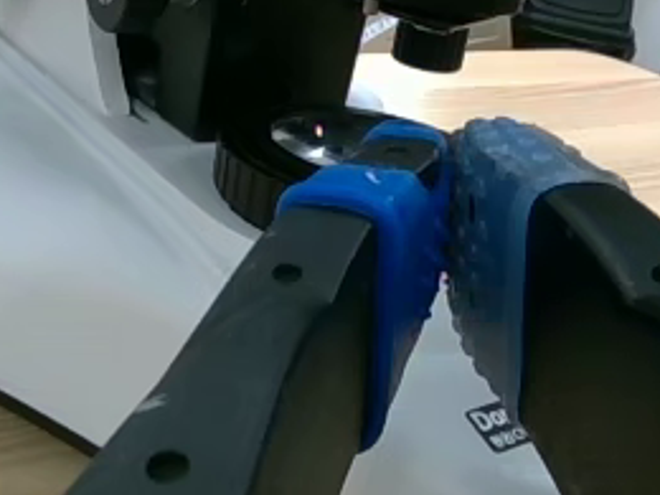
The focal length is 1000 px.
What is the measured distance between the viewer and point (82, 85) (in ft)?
0.831

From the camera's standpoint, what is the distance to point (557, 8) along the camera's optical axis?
2109 mm

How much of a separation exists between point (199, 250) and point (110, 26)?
0.056 metres

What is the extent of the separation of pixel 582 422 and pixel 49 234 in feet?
0.493

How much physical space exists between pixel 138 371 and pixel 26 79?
4.18 inches

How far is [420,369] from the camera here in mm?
188

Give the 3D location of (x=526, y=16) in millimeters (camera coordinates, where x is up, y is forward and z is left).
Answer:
(497, 2106, -423)

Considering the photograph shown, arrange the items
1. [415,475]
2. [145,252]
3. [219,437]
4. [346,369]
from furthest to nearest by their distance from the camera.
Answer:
1. [145,252]
2. [415,475]
3. [346,369]
4. [219,437]

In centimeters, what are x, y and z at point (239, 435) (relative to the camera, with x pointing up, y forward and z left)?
(-1.4, 7.4, 0.6)

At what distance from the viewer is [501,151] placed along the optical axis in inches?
4.70

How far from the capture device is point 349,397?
10.2 cm

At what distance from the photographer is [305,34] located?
0.234 meters

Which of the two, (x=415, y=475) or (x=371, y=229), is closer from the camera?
(x=371, y=229)

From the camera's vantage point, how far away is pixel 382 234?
0.347 ft

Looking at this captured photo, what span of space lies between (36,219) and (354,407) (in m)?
0.140

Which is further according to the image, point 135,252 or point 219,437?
point 135,252

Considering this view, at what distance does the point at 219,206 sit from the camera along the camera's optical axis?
0.210m

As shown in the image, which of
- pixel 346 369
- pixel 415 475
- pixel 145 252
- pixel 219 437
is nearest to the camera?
pixel 219 437

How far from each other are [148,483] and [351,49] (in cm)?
18.6

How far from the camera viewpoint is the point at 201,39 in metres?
0.226

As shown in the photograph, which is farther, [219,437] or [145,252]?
[145,252]

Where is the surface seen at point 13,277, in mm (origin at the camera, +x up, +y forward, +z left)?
(-6, 223, 69)
